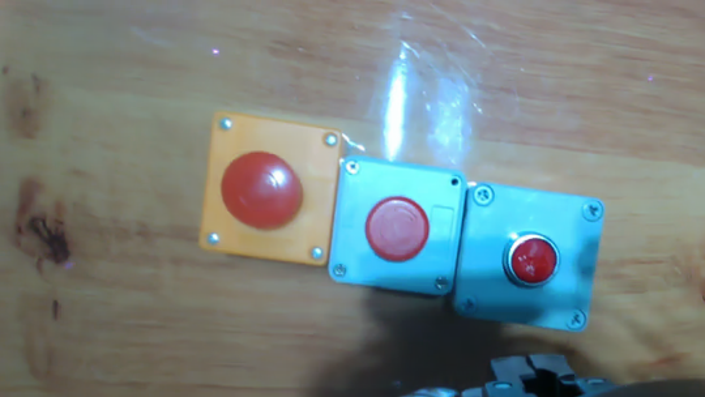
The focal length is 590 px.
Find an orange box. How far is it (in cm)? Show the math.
Location: (303, 144)
Opposite edges: (261, 258), (279, 121)
Size in pixels = √((279 − 261)² + (258 − 121)²) = 138 px
Actual size ≈ 7.8 cm
Distance = focal length × actual size ÷ size in pixels = 590 × 7.8 ÷ 138 = 33.3 cm
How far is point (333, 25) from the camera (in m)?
0.390
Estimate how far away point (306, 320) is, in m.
0.406
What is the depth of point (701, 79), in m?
0.402
